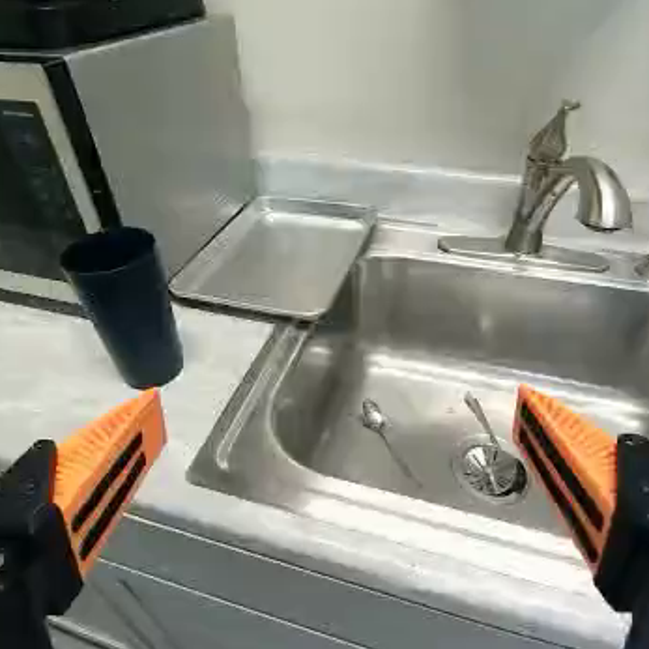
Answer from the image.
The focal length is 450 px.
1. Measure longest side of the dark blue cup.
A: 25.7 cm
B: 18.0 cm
B
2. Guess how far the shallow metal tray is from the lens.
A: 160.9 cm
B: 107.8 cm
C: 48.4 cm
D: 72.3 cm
D
